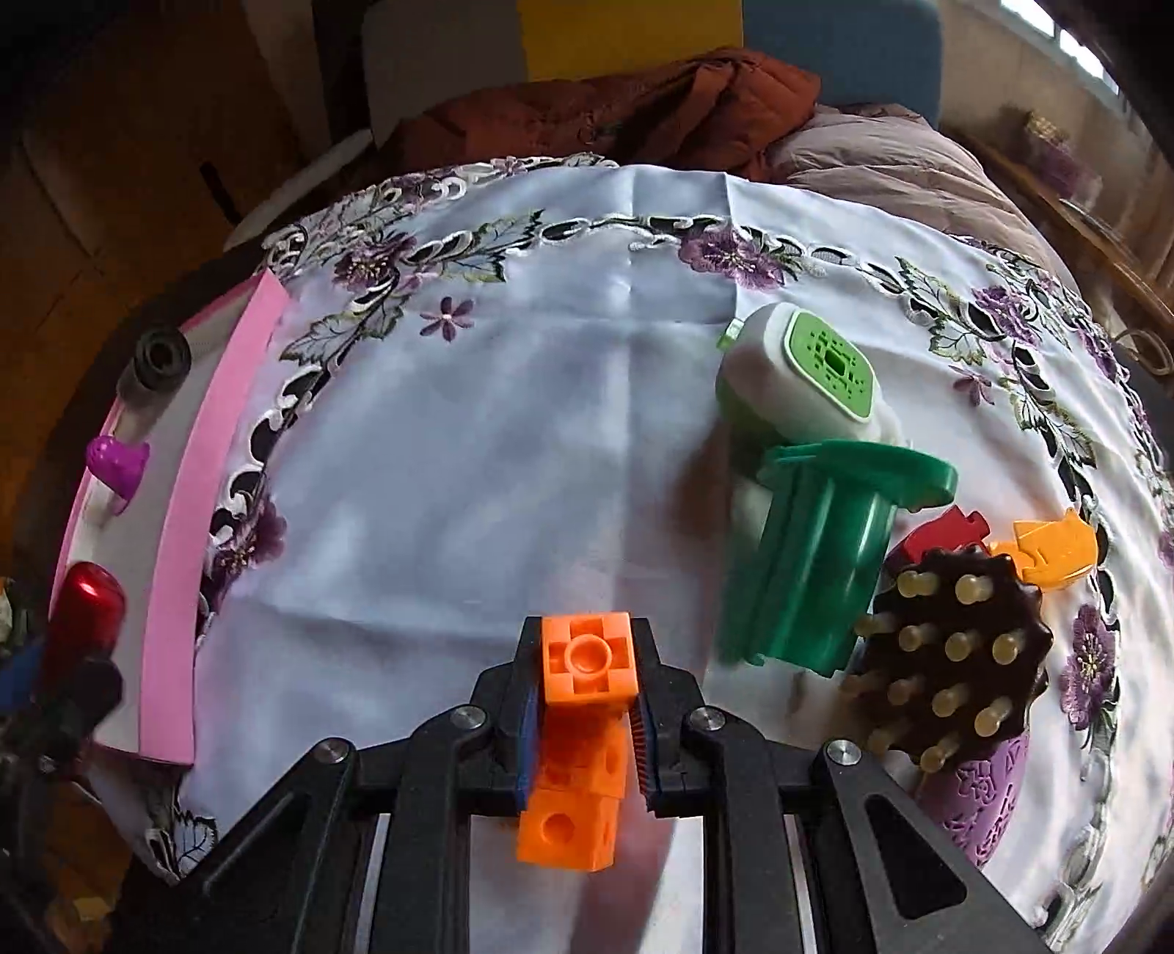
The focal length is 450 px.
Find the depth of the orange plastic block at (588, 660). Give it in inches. 3.7 inches from the camera.
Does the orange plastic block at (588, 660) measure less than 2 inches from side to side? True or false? True.
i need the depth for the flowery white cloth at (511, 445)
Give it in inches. The depth is 6.5 inches.
